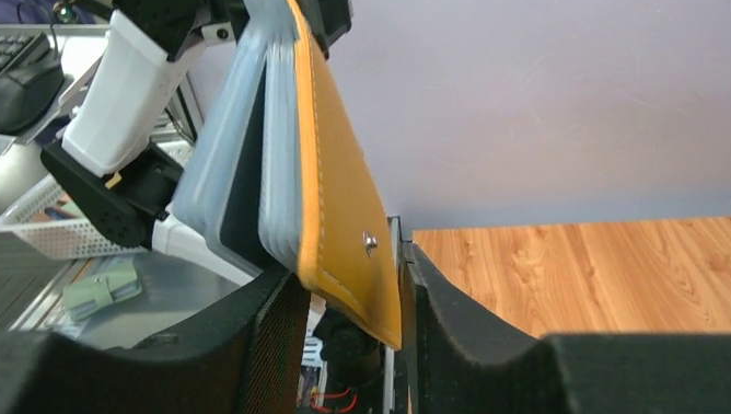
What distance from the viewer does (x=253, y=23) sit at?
0.119 metres

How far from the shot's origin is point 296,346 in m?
0.116

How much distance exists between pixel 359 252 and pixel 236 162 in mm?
39

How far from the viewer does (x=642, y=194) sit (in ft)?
2.464

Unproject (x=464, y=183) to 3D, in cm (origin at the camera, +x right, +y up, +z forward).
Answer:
(16.3, 3.9, 77.3)

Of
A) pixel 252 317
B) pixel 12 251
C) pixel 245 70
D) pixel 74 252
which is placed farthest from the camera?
pixel 12 251

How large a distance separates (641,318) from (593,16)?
15.55 inches

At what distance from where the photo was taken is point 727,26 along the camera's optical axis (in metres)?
0.596

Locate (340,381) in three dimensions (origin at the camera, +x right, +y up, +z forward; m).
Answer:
(-0.028, -0.198, 0.541)

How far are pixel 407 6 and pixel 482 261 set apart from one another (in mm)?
381

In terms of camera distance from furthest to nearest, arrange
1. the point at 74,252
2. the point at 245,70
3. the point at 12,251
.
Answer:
the point at 12,251 → the point at 74,252 → the point at 245,70

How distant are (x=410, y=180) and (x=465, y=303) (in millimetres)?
689

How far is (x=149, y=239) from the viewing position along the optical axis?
0.483m

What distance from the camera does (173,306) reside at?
723 mm

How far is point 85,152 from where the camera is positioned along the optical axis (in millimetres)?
435

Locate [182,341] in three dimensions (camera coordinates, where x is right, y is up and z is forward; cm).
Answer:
(-2.9, -2.1, 7.4)

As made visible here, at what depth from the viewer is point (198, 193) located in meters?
0.106

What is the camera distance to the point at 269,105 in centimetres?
11.0

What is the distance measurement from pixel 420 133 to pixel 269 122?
0.636 m

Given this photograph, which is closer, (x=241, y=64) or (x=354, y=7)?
(x=241, y=64)

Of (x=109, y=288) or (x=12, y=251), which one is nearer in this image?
(x=109, y=288)

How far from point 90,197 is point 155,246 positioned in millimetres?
78

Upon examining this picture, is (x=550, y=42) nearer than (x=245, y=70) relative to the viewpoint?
No
